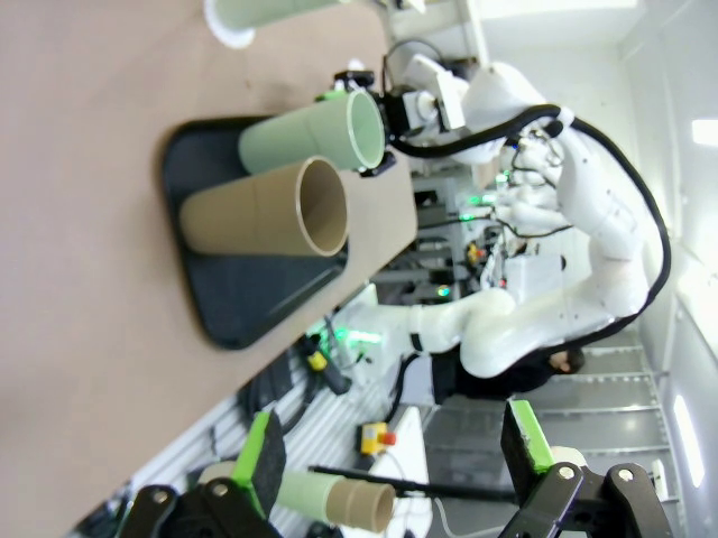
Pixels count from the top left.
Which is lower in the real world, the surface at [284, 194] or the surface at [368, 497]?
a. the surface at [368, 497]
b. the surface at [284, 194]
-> a.
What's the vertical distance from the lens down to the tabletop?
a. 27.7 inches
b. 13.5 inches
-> b.
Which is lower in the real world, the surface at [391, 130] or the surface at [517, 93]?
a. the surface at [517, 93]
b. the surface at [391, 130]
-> b.
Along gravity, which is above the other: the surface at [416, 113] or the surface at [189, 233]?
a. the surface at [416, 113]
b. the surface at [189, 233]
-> a.
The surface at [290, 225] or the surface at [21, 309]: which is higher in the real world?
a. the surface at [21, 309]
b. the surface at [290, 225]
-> b.
